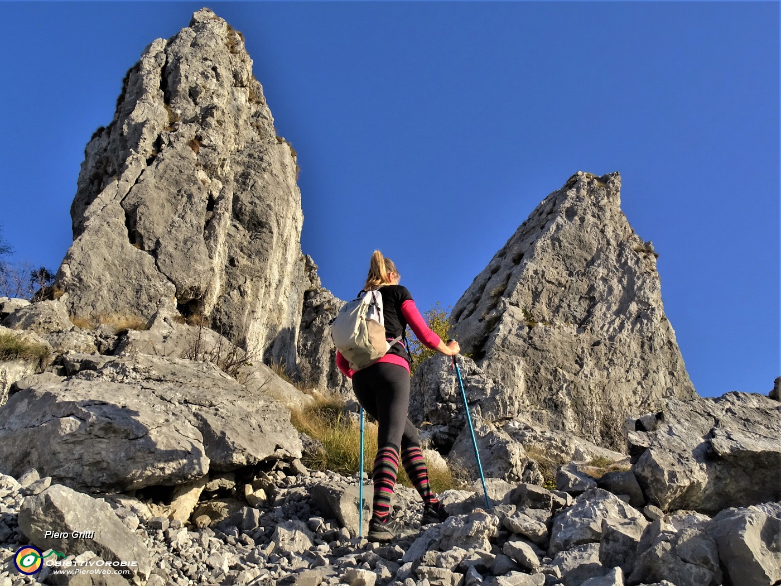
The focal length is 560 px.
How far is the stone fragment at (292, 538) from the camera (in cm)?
420.7
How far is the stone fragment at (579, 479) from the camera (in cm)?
529.7
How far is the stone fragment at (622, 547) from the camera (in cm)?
359.0
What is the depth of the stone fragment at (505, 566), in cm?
352.0
